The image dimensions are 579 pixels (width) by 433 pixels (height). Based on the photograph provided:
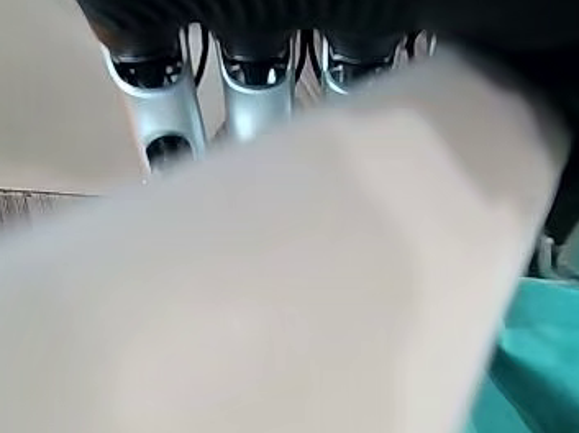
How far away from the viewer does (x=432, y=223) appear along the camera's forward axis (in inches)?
2.69

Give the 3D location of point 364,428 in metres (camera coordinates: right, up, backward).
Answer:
(0.009, -0.026, -0.061)

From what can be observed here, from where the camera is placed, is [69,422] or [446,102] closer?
[69,422]

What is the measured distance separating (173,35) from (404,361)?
5.6 centimetres

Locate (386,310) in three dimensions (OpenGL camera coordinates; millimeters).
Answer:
(12, -12, -64)

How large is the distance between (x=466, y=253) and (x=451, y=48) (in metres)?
0.027

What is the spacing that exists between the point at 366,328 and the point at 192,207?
26 mm

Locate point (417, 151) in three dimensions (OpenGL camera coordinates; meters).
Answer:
(0.017, 0.008, -0.068)

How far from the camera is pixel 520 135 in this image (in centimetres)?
6.9

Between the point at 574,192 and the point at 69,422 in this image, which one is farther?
the point at 574,192

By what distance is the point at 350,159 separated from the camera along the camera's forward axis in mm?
66

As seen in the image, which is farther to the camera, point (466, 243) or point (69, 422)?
point (466, 243)

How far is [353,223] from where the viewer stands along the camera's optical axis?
0.212ft

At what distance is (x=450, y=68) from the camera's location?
6.6 cm

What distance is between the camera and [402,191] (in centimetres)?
6.8

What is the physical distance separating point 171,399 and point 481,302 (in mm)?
46

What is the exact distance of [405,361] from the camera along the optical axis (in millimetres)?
65

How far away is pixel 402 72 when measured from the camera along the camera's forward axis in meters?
0.067

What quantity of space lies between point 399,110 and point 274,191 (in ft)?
0.065

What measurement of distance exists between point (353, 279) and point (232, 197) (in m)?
0.018

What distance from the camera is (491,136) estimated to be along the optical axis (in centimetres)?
6.9
